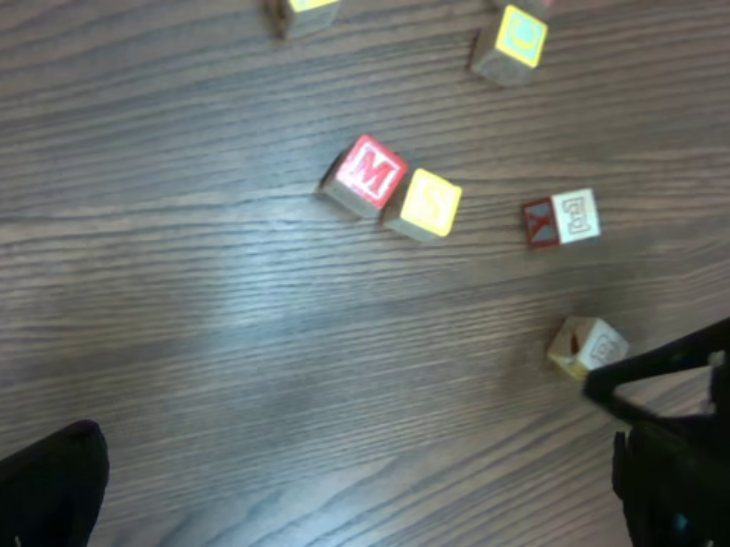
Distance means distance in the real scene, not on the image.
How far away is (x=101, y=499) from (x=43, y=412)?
0.18 meters

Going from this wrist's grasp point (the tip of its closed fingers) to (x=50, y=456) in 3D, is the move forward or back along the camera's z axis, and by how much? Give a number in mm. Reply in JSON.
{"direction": "back", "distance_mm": 18}

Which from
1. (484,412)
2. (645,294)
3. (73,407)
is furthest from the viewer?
(645,294)

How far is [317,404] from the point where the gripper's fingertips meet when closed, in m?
0.19

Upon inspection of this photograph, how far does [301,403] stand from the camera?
27.3 centimetres

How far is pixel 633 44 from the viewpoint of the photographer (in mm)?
360

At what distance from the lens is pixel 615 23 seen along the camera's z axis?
356 millimetres

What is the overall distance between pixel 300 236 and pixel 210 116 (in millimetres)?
80

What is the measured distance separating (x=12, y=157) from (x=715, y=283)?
46.3cm

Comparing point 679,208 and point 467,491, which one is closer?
point 467,491

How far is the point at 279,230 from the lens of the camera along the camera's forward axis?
0.897ft

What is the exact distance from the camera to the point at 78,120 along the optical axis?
0.24 m

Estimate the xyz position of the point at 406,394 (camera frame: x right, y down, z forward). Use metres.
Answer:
(0.025, 0.072, 0.293)

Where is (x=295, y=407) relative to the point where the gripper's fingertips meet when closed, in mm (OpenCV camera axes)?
(-36, 40, 177)

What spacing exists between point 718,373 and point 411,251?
0.16 meters

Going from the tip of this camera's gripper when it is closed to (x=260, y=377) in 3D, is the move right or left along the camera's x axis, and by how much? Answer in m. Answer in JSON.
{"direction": "left", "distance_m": 0.054}

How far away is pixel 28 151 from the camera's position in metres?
0.24

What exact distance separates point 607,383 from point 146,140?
260mm

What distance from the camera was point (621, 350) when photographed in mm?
307

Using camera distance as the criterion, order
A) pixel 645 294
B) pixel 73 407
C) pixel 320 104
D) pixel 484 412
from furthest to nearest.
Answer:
pixel 645 294 > pixel 484 412 > pixel 320 104 > pixel 73 407

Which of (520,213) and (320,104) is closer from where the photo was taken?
(320,104)

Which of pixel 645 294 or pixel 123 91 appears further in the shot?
pixel 645 294

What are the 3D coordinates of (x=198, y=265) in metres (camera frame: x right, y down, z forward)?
(-0.088, -0.004, 0.259)

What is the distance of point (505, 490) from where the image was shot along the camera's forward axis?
312mm

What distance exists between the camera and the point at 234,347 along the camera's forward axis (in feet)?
0.86

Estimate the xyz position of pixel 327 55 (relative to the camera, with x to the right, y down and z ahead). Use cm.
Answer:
(-2.2, -12.7, 28.6)

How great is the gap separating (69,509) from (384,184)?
208mm
